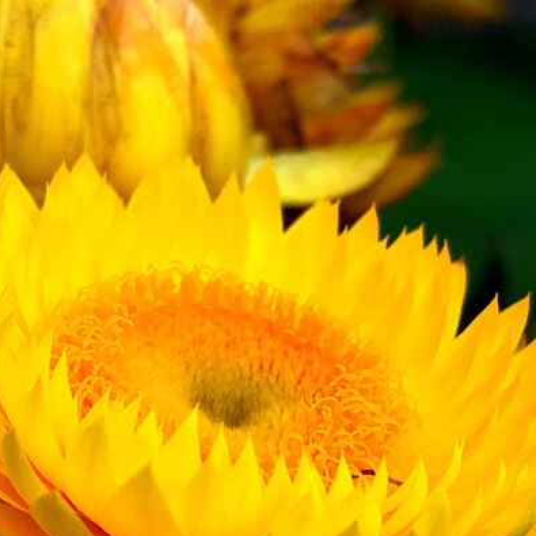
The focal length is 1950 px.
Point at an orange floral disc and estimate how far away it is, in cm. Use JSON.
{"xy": [234, 368], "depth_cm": 13.8}
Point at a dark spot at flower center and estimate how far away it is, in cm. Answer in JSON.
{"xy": [232, 398], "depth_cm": 13.5}
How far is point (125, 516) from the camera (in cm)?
11.6
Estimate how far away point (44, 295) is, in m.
0.133
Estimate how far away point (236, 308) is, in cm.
13.9
